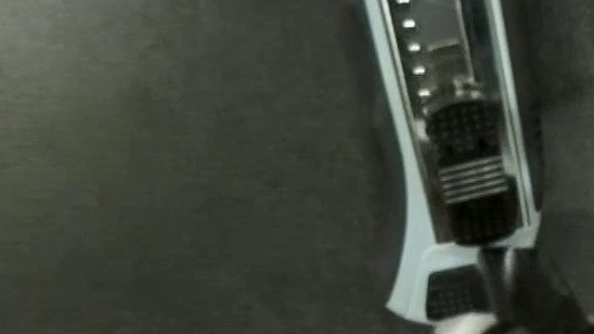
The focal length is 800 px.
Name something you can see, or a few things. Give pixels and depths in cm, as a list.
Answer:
- knife [451,75]: 16.2 cm

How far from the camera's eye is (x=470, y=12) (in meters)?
0.16

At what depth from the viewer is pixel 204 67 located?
0.19 m

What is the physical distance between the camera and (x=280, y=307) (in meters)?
0.22

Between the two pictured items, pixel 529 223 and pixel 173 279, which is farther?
pixel 173 279

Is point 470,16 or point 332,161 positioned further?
point 332,161

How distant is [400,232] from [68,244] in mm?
87

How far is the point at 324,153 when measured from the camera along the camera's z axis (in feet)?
0.64

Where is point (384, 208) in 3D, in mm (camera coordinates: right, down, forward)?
(22, 11, 200)

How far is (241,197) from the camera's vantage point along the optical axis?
0.20 m

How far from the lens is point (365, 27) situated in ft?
0.59

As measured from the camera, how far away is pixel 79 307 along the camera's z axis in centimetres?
22.3

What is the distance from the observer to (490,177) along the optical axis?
16.5 cm

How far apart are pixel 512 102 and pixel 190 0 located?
0.246ft

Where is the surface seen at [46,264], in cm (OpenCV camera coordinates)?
(-6.6, 2.6, 21.8)

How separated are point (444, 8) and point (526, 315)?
0.06 m

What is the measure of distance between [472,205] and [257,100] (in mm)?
58

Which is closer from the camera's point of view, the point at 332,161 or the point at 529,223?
the point at 529,223
